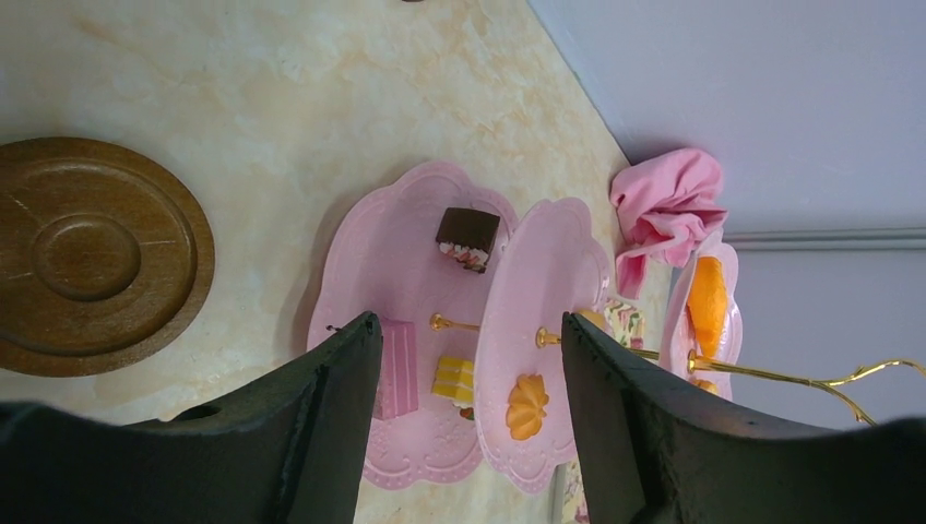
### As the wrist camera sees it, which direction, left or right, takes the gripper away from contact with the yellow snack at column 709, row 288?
Left

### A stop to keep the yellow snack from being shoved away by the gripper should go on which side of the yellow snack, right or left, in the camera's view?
Right

